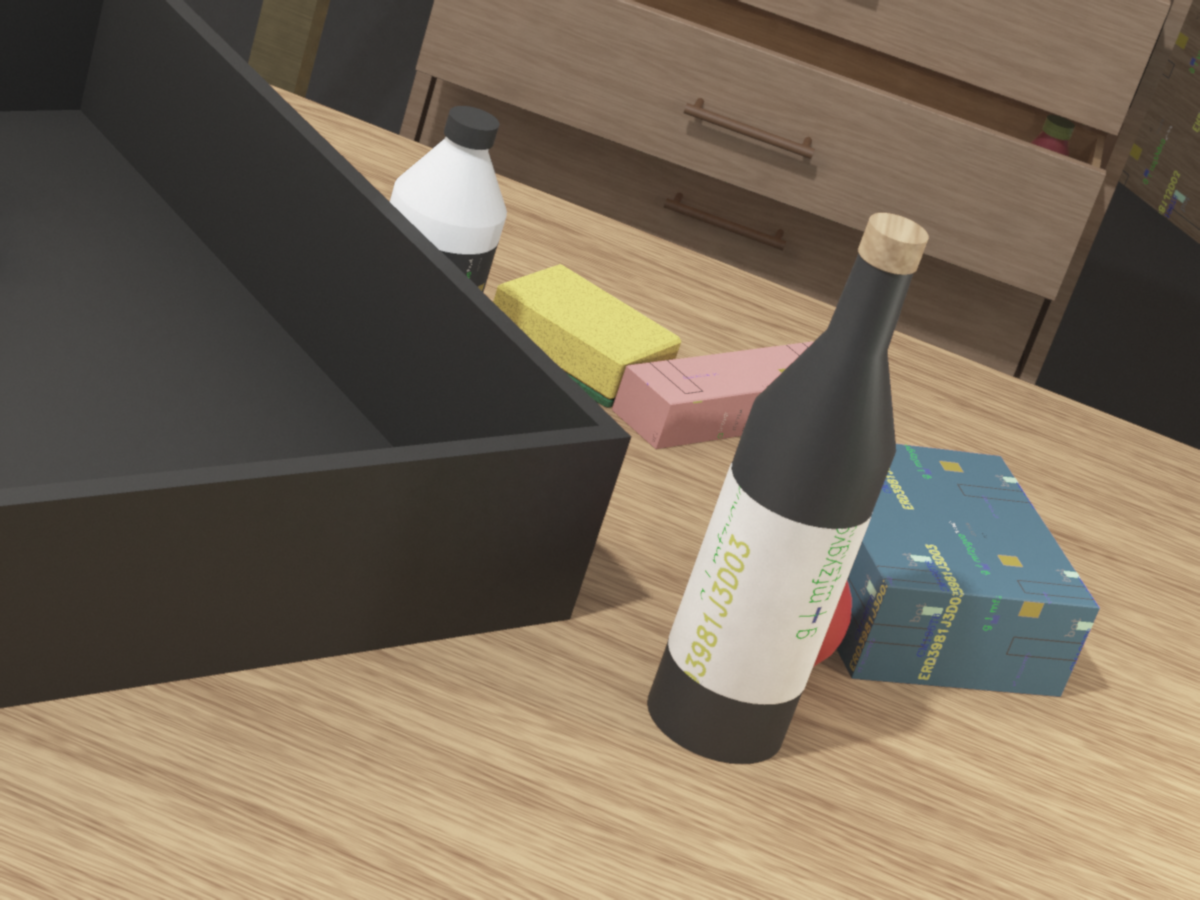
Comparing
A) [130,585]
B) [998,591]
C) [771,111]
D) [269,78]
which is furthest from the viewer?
[269,78]

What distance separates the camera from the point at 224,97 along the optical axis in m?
1.815

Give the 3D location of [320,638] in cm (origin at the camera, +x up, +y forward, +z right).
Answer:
(-9.6, 149.5, -14.3)

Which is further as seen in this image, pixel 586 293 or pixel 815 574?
pixel 586 293

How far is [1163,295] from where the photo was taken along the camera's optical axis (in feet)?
14.298

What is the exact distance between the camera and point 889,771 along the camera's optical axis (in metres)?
1.564

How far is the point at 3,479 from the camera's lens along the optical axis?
1556mm

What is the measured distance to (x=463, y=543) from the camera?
151.6cm

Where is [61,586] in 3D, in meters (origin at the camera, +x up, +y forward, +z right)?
(-0.064, 1.371, -0.252)

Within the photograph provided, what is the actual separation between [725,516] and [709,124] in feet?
4.877

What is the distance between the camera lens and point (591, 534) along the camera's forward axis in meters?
1.571

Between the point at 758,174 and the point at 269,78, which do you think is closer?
the point at 758,174

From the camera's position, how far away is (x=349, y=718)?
4.811 feet

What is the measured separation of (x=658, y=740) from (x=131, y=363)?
1.318 ft

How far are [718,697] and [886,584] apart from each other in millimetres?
146

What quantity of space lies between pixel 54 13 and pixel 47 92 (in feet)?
0.191

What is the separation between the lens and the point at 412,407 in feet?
5.518
